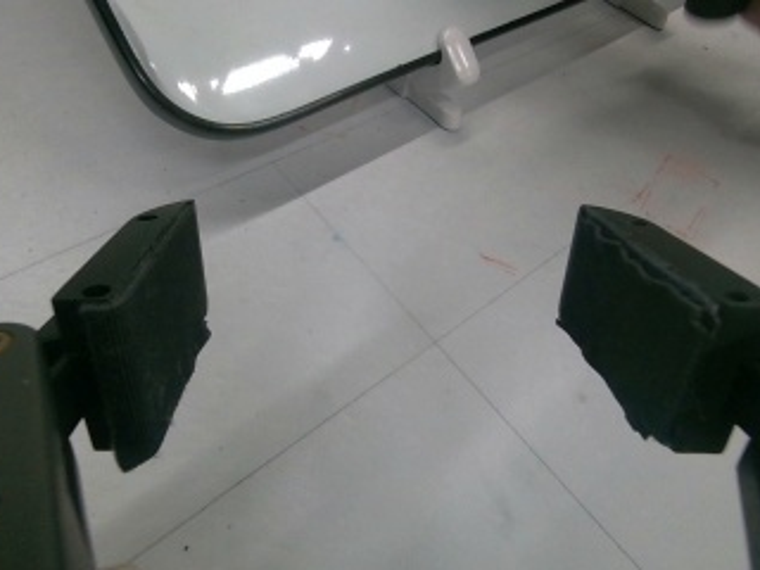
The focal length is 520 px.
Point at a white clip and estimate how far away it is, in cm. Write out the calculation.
Pixel: (426, 89)
Edges: (420, 110), (474, 56)
Size in the image = sqrt((474 - 420)^2 + (110 - 56)^2) = 76 px
True size ≈ 3.2 cm
Distance from the camera = focal length * true size / size in the image = 520 * 3.2 / 76 = 21.9 cm
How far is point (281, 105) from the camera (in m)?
0.165
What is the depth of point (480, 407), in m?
0.151
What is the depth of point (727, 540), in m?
0.139
